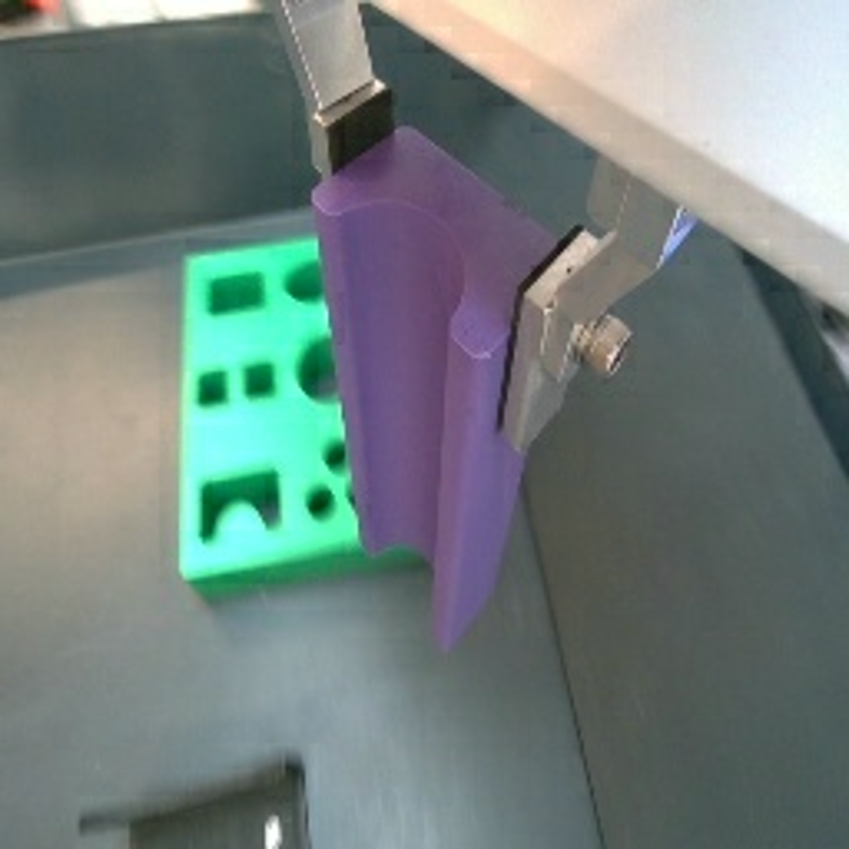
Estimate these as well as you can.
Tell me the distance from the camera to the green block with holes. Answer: 420 mm
